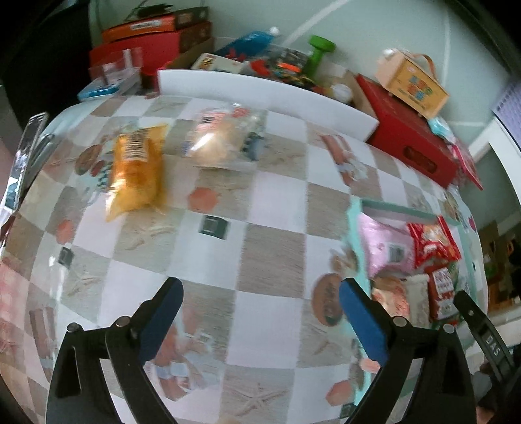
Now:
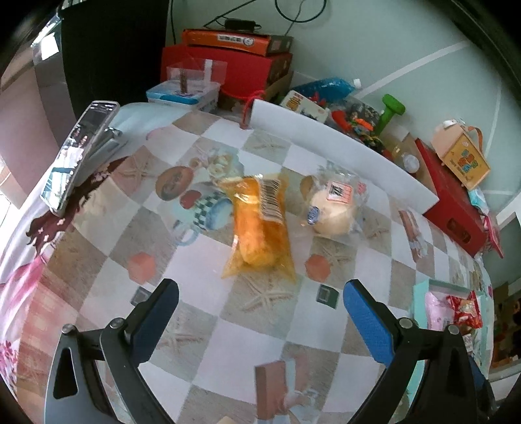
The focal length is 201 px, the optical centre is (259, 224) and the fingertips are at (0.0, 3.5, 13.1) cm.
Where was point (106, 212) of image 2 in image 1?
[42, 198]
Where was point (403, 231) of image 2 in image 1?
[327, 154]
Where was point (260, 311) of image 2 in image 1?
[143, 248]
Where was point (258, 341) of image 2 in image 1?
[142, 277]
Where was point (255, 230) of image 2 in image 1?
[120, 172]
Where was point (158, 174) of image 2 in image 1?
[77, 157]
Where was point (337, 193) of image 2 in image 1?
[207, 122]
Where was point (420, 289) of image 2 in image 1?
[353, 213]
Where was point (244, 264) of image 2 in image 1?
[123, 207]
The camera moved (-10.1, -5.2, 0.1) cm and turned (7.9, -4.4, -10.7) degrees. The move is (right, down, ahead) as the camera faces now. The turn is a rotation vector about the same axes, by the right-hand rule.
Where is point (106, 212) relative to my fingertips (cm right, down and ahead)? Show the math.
In image 1: (42, 198)
Lens distortion: too large to triangulate
Depth ≈ 16.3 cm
Right of the camera ≈ -15.8 cm
Down from the camera ≈ -1.2 cm
From the fingertips = (right, down, depth) - fingertips = (-15.8, -1.2, 16.3) - (0.0, 3.5, 13.1) = (-15.8, -4.7, 3.2) cm
Between the fingers? no
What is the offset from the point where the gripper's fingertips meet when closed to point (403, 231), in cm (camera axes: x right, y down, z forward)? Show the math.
In image 1: (327, 154)
Lens distortion: too large to triangulate
Depth ≈ 25.8 cm
Right of the camera ≈ 22.8 cm
Down from the camera ≈ 1.0 cm
From the fingertips = (right, down, depth) - fingertips = (22.8, 1.0, 25.8) - (0.0, 3.5, 13.1) = (22.8, -2.5, 12.7) cm
Between the fingers? no
